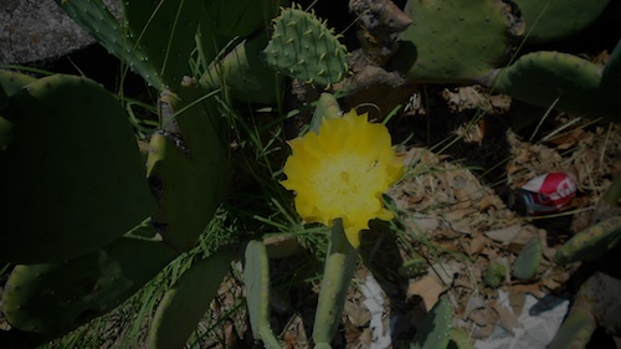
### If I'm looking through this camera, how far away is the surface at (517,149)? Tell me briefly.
Around 1.255 m.

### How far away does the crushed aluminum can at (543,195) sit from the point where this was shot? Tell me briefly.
Depth: 1.179 m.

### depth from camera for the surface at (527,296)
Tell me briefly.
Approximately 1.163 m.

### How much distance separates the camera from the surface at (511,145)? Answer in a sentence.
I'd estimate 1.259 m.

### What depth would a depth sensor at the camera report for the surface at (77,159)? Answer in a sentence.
The surface at (77,159) sits about 0.823 m away.

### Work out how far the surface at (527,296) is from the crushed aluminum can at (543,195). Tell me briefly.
Best guess: 0.134 m.

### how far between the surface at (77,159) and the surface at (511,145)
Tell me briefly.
About 0.661 m.

